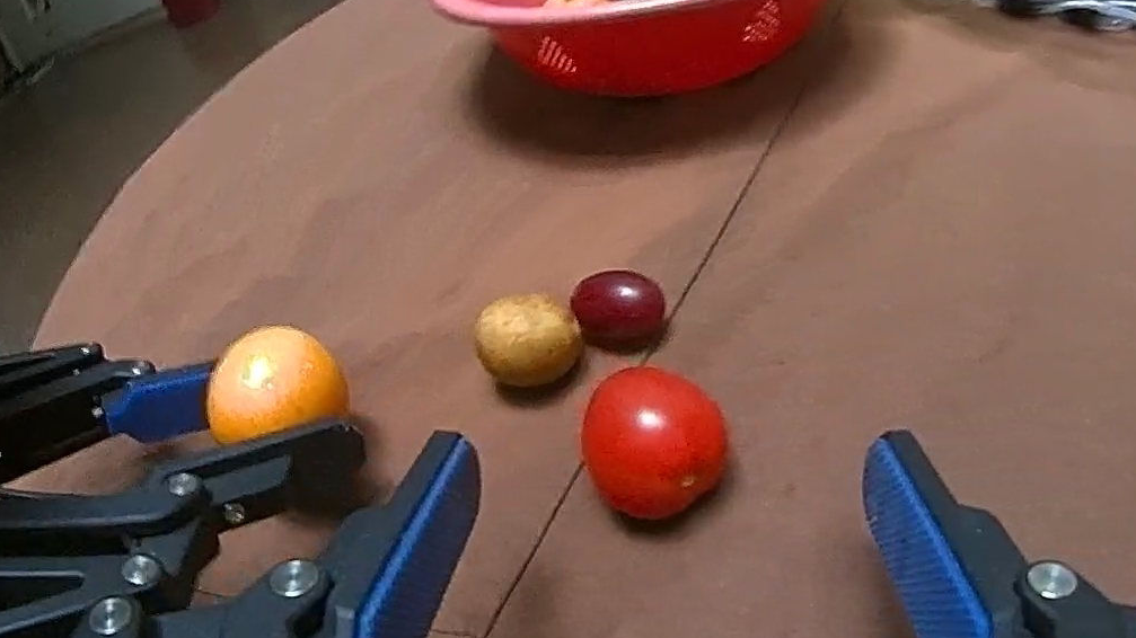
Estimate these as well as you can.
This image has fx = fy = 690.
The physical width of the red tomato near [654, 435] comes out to three centimetres.
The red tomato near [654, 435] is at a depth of fourteen centimetres.
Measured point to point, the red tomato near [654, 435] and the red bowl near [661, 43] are fifteen centimetres apart.
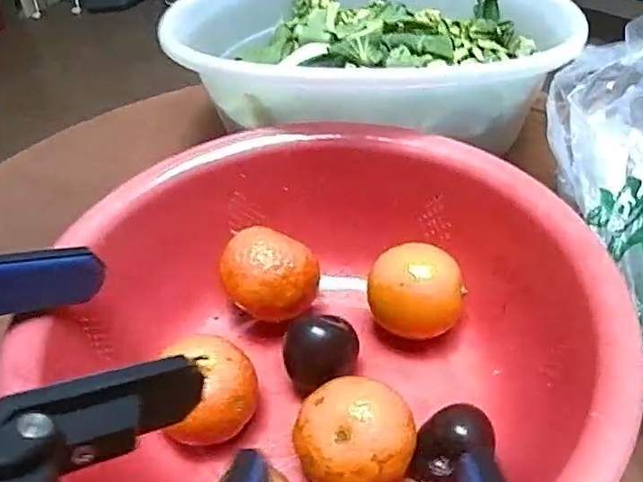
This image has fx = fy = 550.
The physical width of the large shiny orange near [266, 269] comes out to four centimetres.
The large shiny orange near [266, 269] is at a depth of twenty centimetres.
